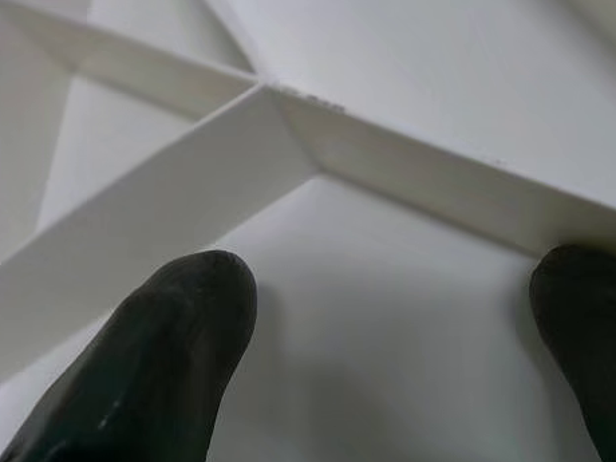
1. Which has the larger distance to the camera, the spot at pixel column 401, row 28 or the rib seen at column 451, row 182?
Farther: the spot at pixel column 401, row 28
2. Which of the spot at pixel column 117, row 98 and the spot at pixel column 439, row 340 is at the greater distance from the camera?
The spot at pixel column 117, row 98, it's more distant.
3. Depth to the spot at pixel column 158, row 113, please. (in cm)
14 centimetres or so.
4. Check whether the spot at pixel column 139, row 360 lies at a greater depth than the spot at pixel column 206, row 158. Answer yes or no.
no
